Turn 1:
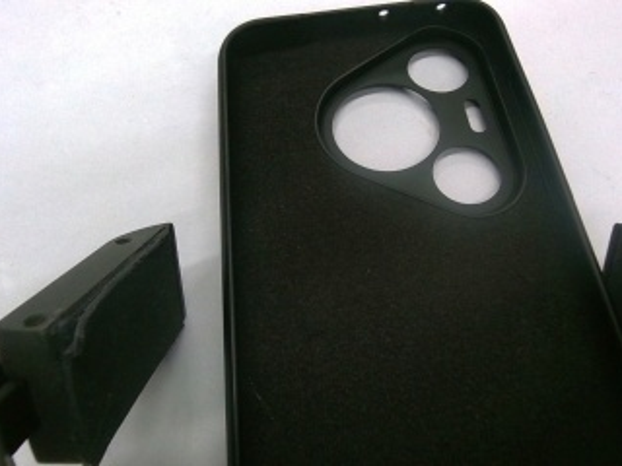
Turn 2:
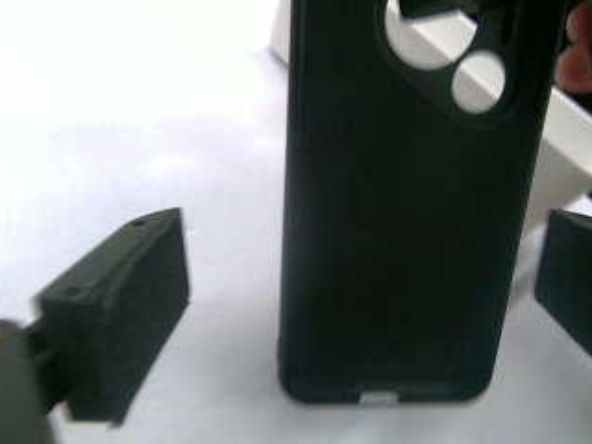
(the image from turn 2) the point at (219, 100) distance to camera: 29 centimetres.
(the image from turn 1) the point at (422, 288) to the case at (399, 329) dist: 1 centimetre.
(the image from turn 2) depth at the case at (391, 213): 12 centimetres.
